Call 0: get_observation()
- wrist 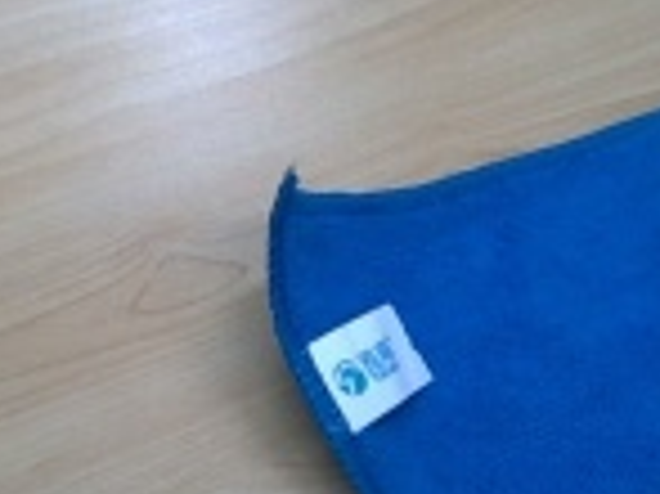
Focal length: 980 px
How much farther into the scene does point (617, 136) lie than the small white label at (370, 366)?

roughly 9.4 cm

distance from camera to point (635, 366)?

roughly 24.5 cm

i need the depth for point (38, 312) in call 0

roughly 21.8 cm

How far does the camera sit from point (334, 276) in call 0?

roughly 23.7 cm

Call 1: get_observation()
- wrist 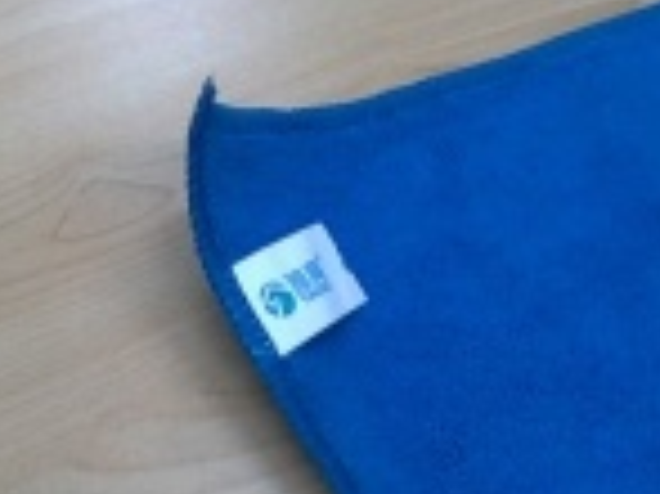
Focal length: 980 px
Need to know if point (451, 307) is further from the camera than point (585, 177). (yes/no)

no

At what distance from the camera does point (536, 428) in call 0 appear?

roughly 22.5 cm

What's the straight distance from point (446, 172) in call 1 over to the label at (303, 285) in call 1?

roughly 6.5 cm

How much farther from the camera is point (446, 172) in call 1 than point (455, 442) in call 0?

3.4 cm

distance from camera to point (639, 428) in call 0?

roughly 23.2 cm

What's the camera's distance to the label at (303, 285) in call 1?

roughly 20.3 cm

